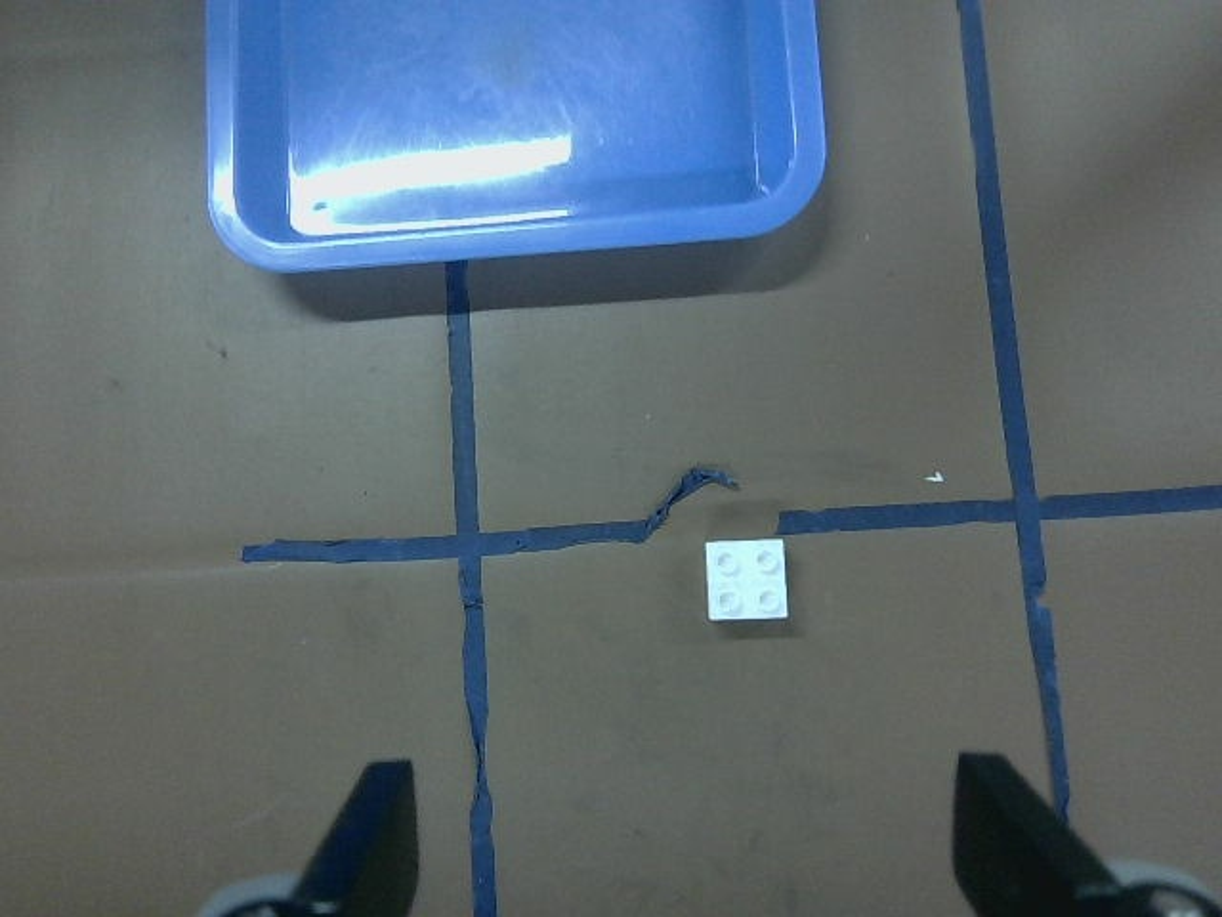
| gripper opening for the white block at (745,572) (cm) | 3.1 |
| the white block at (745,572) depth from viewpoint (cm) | 35.9 |
